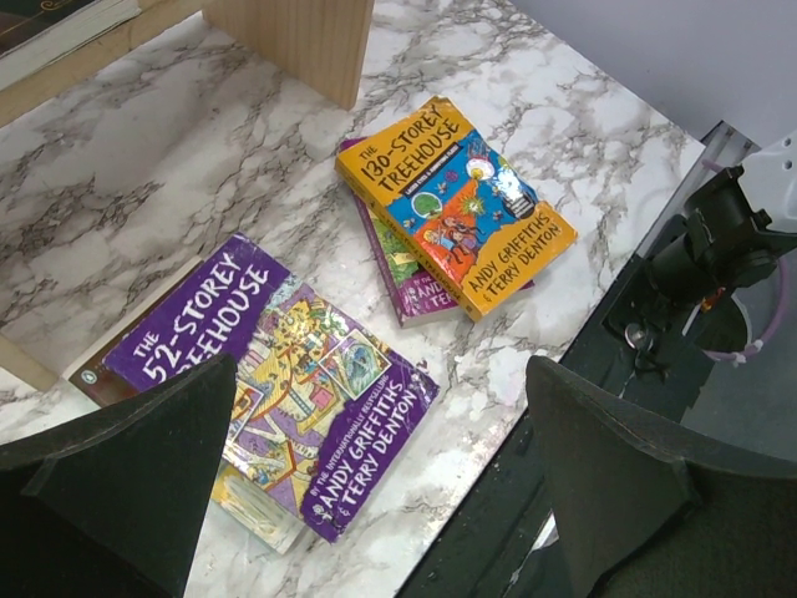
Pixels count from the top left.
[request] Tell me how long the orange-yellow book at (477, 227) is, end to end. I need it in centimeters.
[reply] 19.5
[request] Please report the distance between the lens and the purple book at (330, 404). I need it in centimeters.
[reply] 34.3
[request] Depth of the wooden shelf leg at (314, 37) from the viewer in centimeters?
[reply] 48.2
